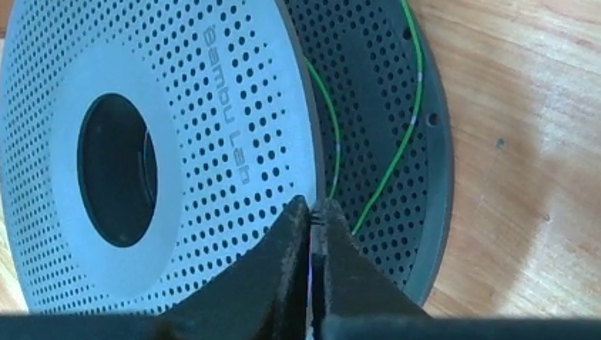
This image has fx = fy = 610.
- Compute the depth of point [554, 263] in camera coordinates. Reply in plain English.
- Approximately 179 millimetres.
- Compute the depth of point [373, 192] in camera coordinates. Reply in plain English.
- Approximately 211 millimetres.
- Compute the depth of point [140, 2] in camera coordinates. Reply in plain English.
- Approximately 195 millimetres.
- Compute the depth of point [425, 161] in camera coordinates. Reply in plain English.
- Approximately 200 millimetres.
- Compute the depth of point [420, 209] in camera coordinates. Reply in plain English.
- Approximately 202 millimetres.
